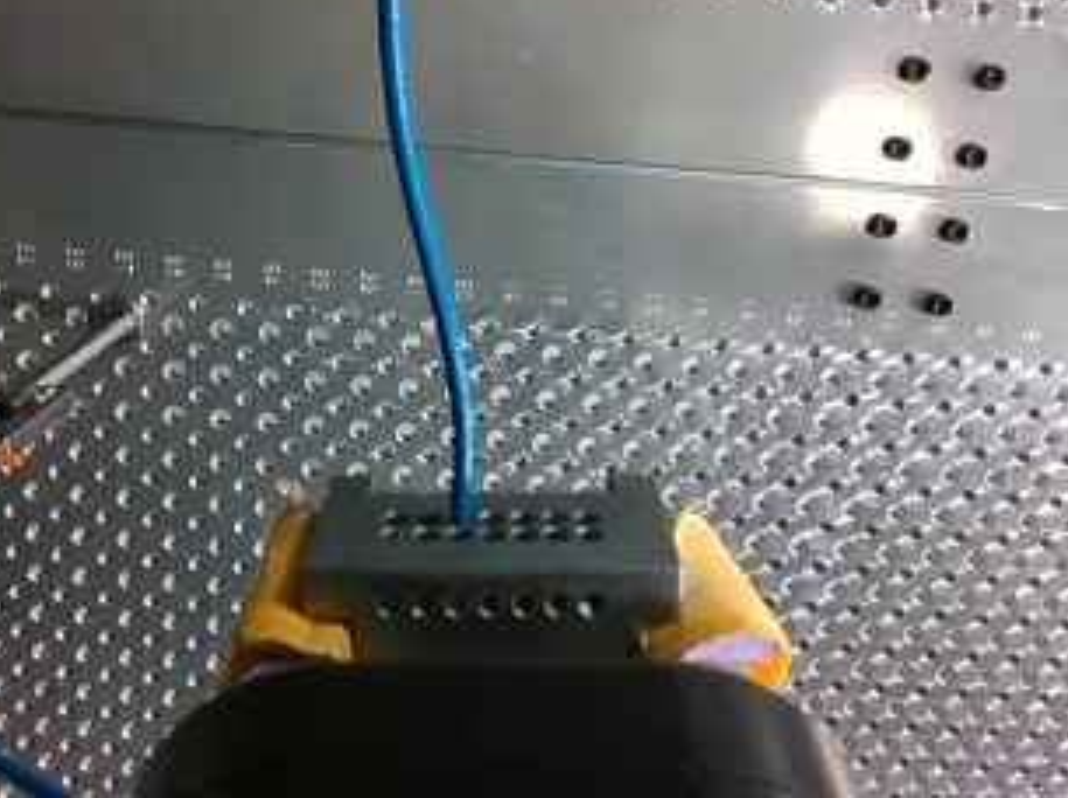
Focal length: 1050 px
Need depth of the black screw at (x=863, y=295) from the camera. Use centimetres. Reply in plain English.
Approximately 44 cm.
